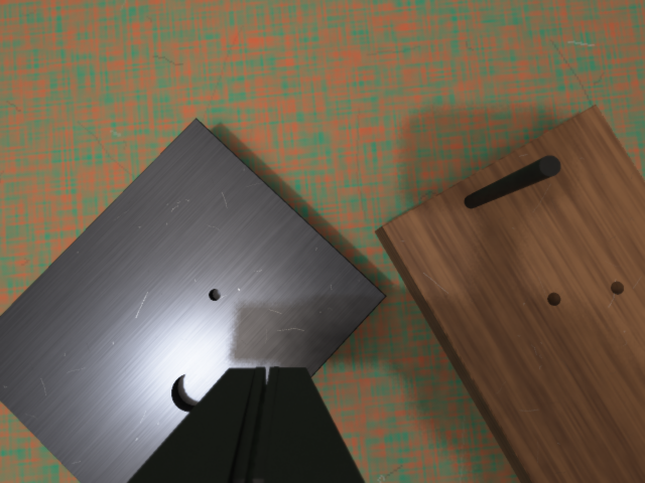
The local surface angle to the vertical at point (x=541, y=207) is 90°.
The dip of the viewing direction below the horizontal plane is 86°.
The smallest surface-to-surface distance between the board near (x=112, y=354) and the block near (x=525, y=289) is 1.0 cm.
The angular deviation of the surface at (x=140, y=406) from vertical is 90°.
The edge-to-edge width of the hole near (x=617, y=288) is 0.5 cm.
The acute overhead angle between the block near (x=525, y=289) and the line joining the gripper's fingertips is 60°.
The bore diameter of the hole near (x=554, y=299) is 0.5 cm.
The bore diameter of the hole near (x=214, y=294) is 0.4 cm.
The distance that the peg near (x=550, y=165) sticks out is 4.7 cm.
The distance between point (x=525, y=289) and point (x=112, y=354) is 14.6 cm.
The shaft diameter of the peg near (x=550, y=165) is 0.5 cm.
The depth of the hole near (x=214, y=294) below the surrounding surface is 0.5 cm.
